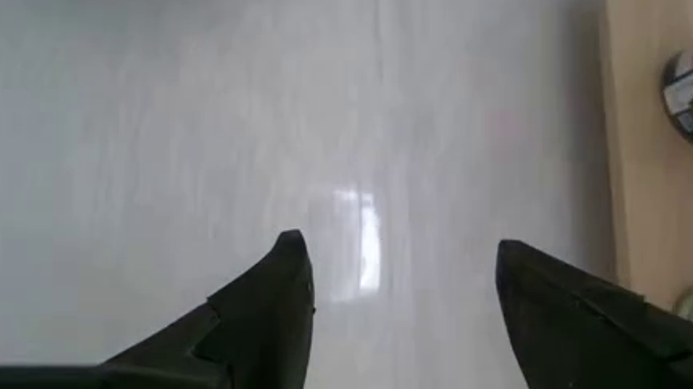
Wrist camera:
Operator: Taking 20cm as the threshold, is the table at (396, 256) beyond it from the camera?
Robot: Yes.
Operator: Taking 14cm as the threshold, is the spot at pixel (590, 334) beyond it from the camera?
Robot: No.
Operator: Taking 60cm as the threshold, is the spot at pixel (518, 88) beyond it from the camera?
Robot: No.
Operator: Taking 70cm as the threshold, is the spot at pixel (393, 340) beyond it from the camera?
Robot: No.
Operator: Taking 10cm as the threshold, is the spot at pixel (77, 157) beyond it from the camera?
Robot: Yes.
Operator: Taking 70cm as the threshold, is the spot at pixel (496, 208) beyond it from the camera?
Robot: No.
